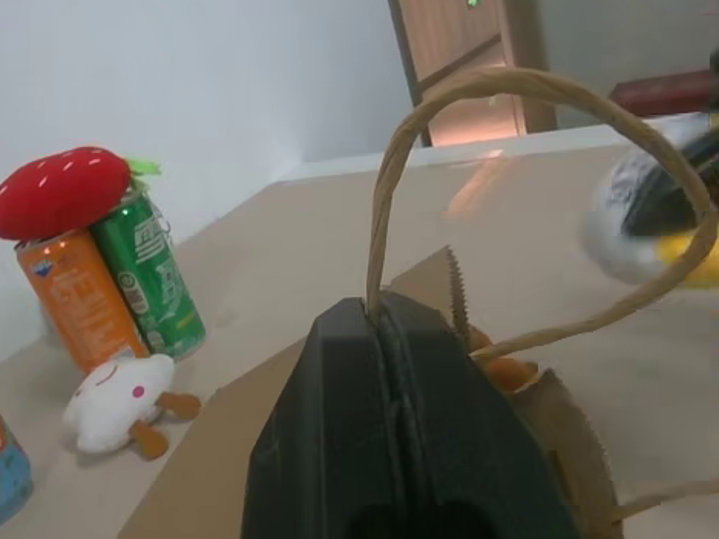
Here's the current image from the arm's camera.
**Question:** What depth would a depth sensor at the camera report for the point at [476, 91]?
**Answer:** The point at [476, 91] sits about 8.8 cm away.

**Question:** If you measured straight from the point at [503, 81] to the point at [129, 473] with a ruler, what would you get?
**Answer:** 38.9 cm

**Question:** I'd like the distance from the camera to the point at [129, 473].
**Answer:** Estimated at 39.4 cm.

**Question:** Range to the point at [135, 274]?
**Answer:** Maybe 49.5 cm.

